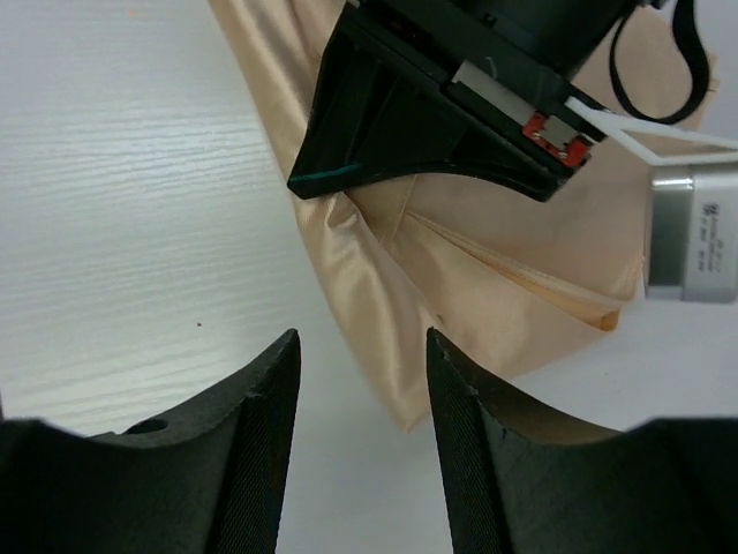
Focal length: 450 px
fingertip approach distance the cloth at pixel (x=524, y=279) ... 3 inches
the cloth left/right of gripper ... right
